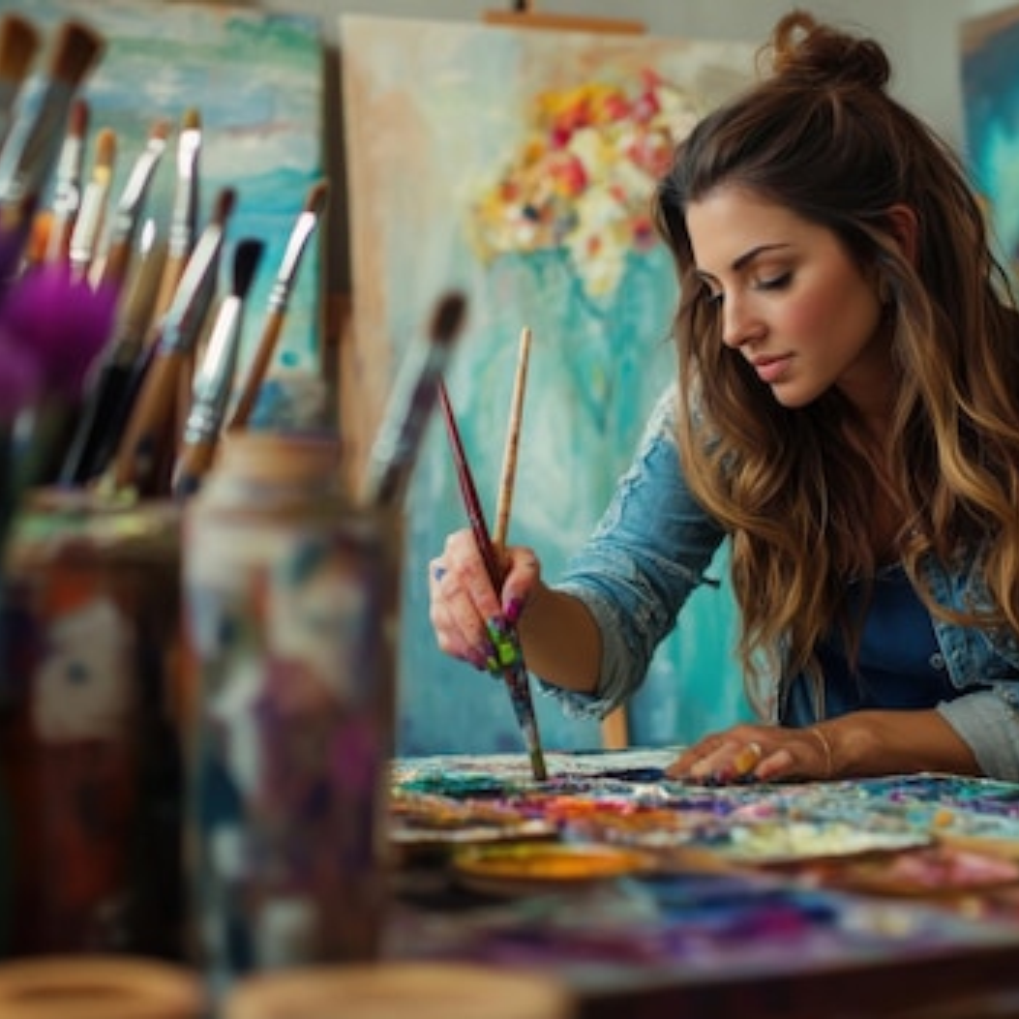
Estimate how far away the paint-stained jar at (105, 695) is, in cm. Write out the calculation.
Edges: (94, 492), (91, 951)
Actual span ≈ 20.4 cm
Span in the image = sqrt((94 - 91)^2 + (951 - 492)^2) = 459 px
Focal length ≈ 1910 px
Distance = focal length * actual span / span in the image = 1910 * 20.4 / 459 = 84.9 cm
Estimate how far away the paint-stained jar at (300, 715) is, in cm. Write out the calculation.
Edges: (285, 435), (285, 967)
Actual span ≈ 21.2 cm
Span in the image = 967 - 435 = 532 px
Distance = focal length * actual span / span in the image = 1910 * 21.2 / 532 = 76.1 cm
